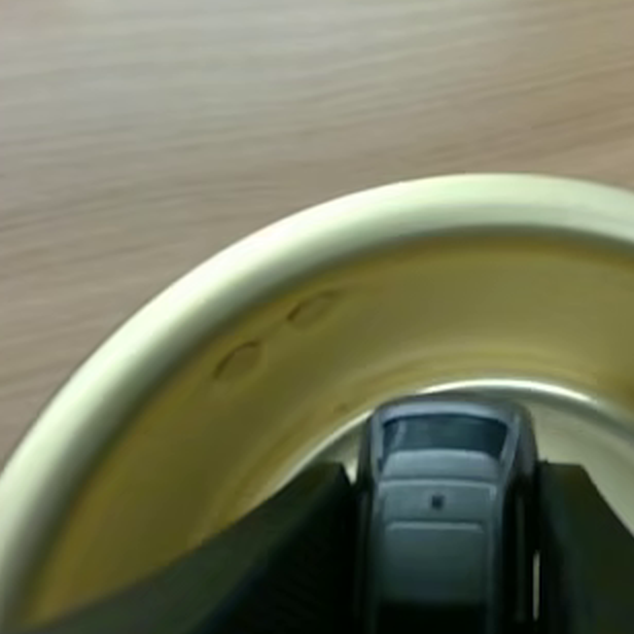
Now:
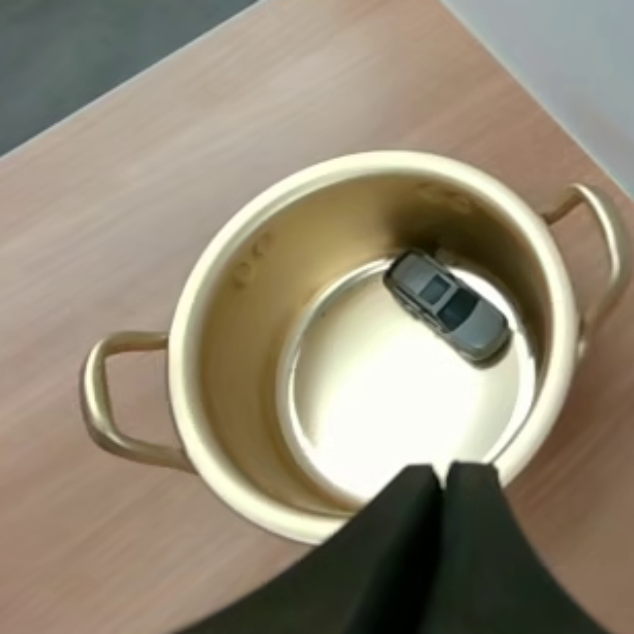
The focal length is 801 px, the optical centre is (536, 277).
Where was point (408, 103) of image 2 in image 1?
out of view
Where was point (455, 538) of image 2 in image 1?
on the gripper
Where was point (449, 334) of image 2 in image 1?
hidden
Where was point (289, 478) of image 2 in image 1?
out of view
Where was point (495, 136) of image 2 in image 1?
out of view
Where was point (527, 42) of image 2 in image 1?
out of view
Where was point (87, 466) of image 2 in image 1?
out of view
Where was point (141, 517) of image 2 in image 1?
out of view
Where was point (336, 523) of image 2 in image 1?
out of view
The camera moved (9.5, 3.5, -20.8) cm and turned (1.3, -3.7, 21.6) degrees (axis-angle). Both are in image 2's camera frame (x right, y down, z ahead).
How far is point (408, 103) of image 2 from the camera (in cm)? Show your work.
In image 1: out of view, so can't triangulate
Estimated depth ≈ 44.7 cm
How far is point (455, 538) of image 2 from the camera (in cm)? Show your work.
In image 1: it moves with the camera, so can't triangulate
Estimated depth ≈ 9.3 cm
